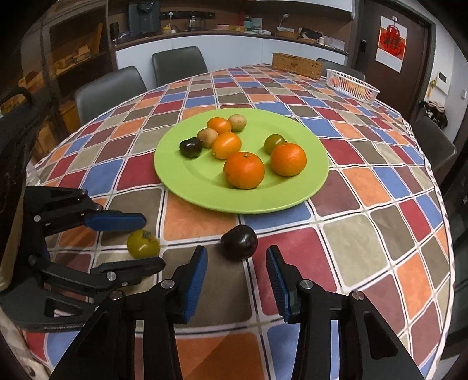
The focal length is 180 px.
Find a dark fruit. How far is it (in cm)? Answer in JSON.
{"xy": [239, 243], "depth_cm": 13.1}
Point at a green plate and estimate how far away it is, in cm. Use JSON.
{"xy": [197, 180], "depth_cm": 18.2}
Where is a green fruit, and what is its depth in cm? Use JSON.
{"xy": [273, 140], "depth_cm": 21.0}
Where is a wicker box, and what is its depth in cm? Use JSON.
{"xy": [291, 63], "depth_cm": 67.0}
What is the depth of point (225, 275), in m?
0.134
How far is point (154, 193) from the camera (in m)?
0.186
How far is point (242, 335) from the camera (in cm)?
10.4
